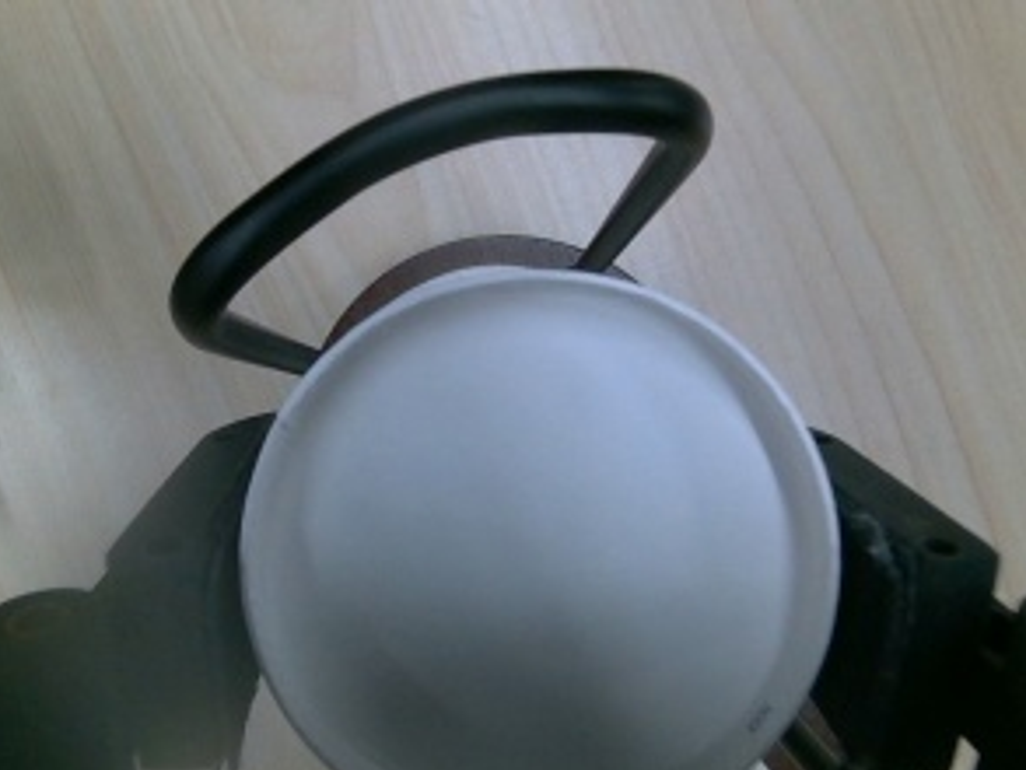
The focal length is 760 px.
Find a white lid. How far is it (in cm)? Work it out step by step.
Position in the image: (541, 547)
Edge pixels: (243, 553), (835, 553)
Apparent size = 835 - 243 = 592 px
Actual size ≈ 5.6 cm
Depth = focal length · actual size / apparent size = 760 · 5.6 / 592 = 7.2 cm
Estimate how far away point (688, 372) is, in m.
0.071
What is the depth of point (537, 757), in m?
0.071
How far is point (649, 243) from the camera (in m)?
0.205
